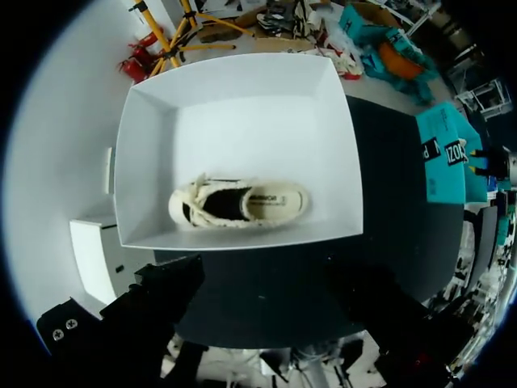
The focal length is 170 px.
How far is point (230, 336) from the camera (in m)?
0.348
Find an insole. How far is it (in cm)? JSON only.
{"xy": [273, 204], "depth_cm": 31.5}
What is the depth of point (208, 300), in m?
0.345
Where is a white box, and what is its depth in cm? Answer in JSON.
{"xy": [264, 116], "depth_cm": 33.9}
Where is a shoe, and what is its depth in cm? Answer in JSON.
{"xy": [208, 202], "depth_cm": 27.9}
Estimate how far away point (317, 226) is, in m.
0.292
